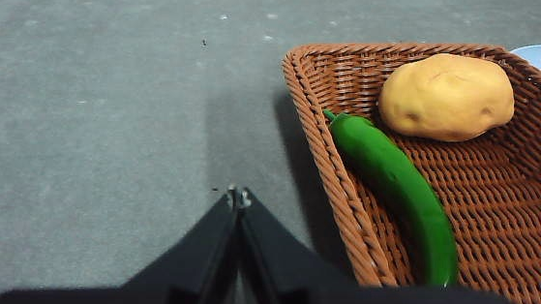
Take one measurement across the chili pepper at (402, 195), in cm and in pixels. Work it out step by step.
Physical span ≈ 12.2 cm
Opposite edges: (350, 115), (456, 277)
Apparent span = sqrt((456 - 350)^2 + (277 - 115)^2) = 194 px
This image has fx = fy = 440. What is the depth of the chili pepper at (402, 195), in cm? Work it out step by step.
Depth = focal length * physical span / apparent span = 440 * 12.2 / 194 = 27.7 cm
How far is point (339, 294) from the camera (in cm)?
5.6
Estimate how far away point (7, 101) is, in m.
0.389
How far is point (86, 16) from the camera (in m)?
0.563
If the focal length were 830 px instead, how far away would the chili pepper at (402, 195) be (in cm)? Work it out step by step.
Depth = focal length * physical span / apparent span = 830 * 12.2 / 194 = 52.2 cm
